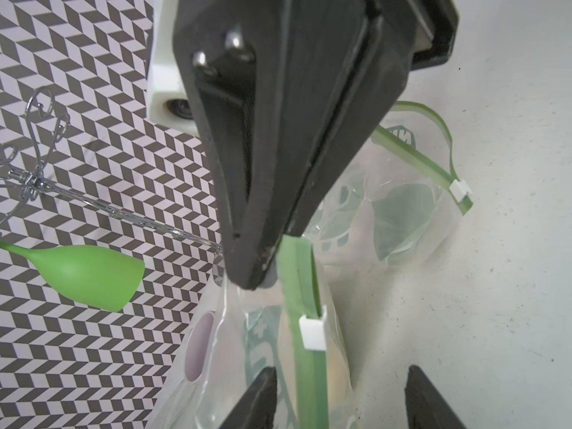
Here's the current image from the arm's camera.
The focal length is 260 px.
Compute the depth of pixel x=149, y=196 in camera coordinates. Roughly is fine.
The camera sees pixel x=149, y=196 at a depth of 617 millimetres.
Can you tell if pixel x=398, y=368 is more than 500 millimetres away from the camera? True or false?
false
Distance from camera: which is greater, pixel x=196, y=43 or pixel x=507, y=42?
In terms of distance to the camera, between pixel x=196, y=43 and pixel x=507, y=42 the larger belongs to pixel x=507, y=42.
Depth estimate for pixel x=235, y=229, please. Roughly is fine.
Pixel x=235, y=229 is at a depth of 79 millimetres.
Work out how far pixel x=128, y=56 is from the camera's viewpoint. Roughly is fine.
Measured from the camera, pixel x=128, y=56 is 578 millimetres away.
How far back from the lens is pixel x=537, y=69? Roughly is fine.
Pixel x=537, y=69 appears at a camera distance of 222 millimetres.
Roughly how far is pixel x=196, y=43 from pixel x=149, y=196 in the actual scene? Roughly is fine.
distance from pixel x=196, y=43 to pixel x=149, y=196 is roughly 604 millimetres
